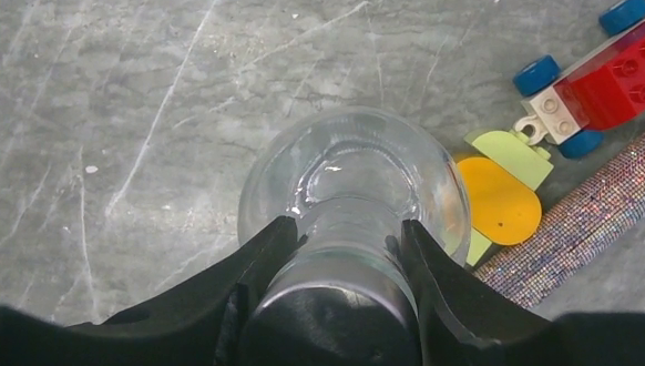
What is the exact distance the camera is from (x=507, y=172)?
276 millimetres

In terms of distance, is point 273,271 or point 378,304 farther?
point 273,271

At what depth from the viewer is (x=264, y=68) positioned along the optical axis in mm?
315

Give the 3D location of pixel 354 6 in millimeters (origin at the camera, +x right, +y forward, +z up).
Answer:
(21, 302, 113)

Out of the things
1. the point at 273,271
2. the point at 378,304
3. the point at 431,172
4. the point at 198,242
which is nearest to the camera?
the point at 378,304

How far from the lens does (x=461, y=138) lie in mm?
308

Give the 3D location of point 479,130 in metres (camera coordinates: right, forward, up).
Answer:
(0.101, 0.301, 0.034)

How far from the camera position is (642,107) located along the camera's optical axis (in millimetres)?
232

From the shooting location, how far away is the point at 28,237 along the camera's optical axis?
0.35 metres

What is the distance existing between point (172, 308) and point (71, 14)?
0.31 meters

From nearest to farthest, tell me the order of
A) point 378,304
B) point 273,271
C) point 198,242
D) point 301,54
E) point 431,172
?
1. point 378,304
2. point 273,271
3. point 431,172
4. point 301,54
5. point 198,242

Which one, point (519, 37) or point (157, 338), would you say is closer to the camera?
point (157, 338)

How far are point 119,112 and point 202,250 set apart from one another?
0.352 feet

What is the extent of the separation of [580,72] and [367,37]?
0.13m

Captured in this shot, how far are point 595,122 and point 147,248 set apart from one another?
29.6cm

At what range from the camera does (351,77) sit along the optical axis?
1.015 ft

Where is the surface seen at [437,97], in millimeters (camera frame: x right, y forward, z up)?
(75, 306, 56)

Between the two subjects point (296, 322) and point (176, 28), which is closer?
point (296, 322)

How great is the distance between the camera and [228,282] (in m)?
0.09

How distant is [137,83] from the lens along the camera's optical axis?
326mm

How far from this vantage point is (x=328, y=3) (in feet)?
1.00

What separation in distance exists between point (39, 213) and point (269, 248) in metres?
0.30

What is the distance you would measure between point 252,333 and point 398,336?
26 millimetres
